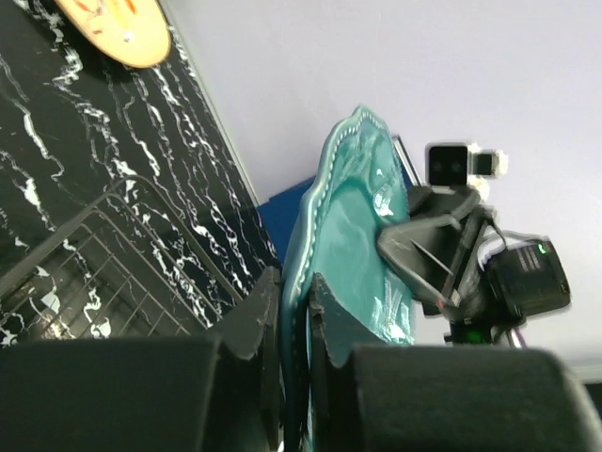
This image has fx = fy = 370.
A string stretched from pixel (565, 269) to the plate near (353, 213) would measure 684 millimetres.
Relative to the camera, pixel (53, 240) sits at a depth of 367 millimetres.
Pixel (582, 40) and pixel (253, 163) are 598 millimetres apart.
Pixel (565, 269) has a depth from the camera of 693 millimetres.
